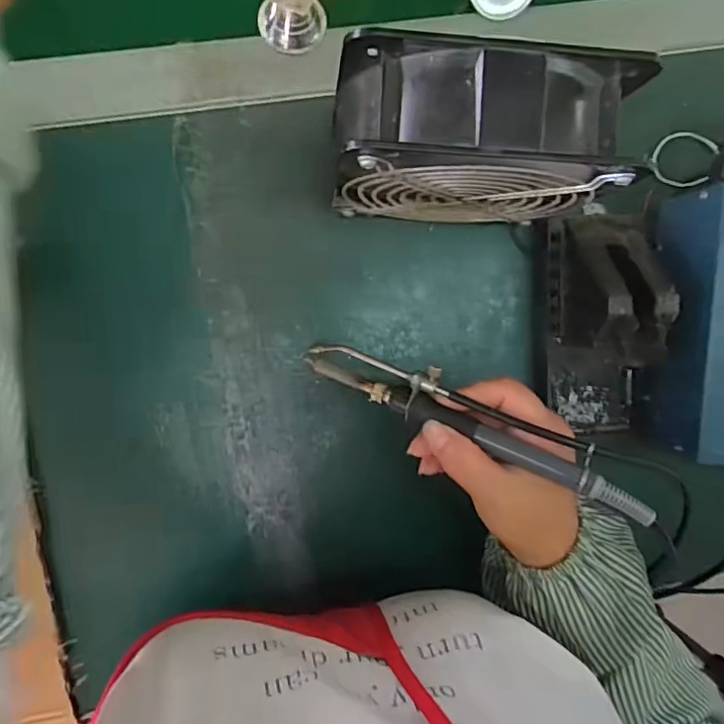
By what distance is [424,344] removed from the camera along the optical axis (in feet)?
1.328

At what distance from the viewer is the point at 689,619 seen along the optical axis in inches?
57.81

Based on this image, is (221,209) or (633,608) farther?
(221,209)

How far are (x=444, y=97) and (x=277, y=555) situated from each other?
0.312m

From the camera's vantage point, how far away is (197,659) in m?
0.275

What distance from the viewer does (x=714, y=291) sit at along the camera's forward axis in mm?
354

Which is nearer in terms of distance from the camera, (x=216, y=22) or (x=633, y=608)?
(x=633, y=608)

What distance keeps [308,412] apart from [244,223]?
0.452 ft

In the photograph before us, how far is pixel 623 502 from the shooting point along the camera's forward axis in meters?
0.283

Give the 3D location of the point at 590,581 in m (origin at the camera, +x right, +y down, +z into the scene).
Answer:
(0.130, 0.124, 0.321)

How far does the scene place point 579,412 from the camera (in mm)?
416

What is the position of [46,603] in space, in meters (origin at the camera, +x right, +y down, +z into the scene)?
(-0.209, 0.160, 0.375)

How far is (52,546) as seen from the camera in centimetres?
41.6

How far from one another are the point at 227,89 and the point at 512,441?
28.8cm

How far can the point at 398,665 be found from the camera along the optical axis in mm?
291

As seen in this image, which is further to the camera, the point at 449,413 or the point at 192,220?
the point at 192,220

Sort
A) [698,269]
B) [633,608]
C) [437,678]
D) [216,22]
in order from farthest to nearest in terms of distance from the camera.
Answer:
[216,22]
[698,269]
[633,608]
[437,678]

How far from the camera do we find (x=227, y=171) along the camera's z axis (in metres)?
0.379

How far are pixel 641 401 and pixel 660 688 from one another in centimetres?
18.8

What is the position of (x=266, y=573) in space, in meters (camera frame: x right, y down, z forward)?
(-0.069, 0.152, 0.407)

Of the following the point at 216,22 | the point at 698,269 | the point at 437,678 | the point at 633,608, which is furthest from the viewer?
the point at 216,22

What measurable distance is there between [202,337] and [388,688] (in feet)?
0.792

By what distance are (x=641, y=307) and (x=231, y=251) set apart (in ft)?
0.879
